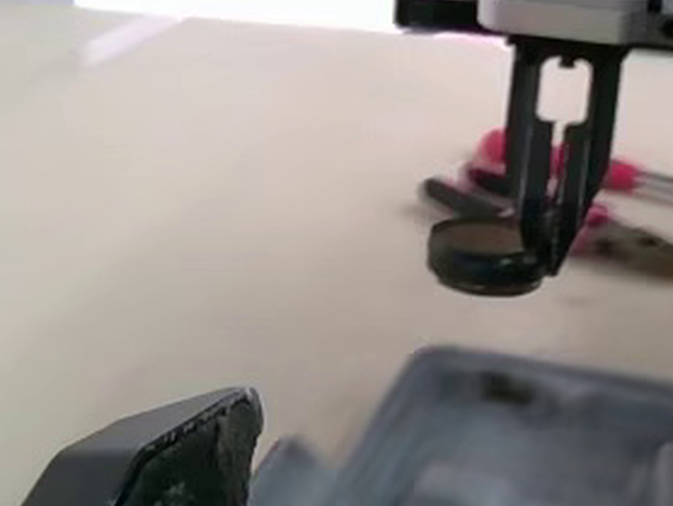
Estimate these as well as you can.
pixel (x=153, y=444) z distance from camera = 8.0 cm
pixel (x=383, y=398) depth = 32.9 cm
pixel (x=475, y=262) depth = 30.0 cm
pixel (x=330, y=475)–pixel (x=620, y=23) distance = 16.0 cm
camera-to-pixel (x=620, y=23) distance = 23.2 cm
depth at pixel (x=633, y=492) = 28.9 cm
proximity winner pixel (x=330, y=475) vs pixel (x=122, y=437) = pixel (x=122, y=437)
